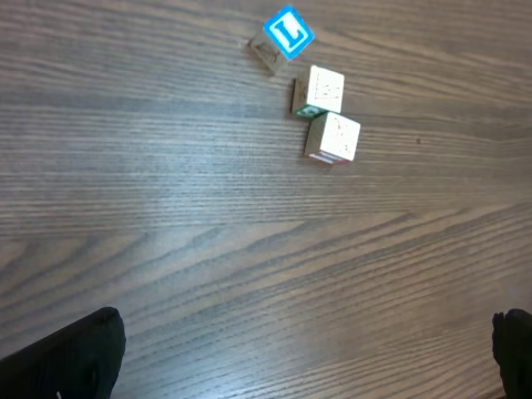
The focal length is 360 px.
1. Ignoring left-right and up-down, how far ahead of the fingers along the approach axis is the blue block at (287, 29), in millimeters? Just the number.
213
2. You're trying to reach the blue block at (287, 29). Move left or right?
left
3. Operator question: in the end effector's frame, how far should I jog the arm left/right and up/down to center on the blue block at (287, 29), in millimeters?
left: 12, up: 69
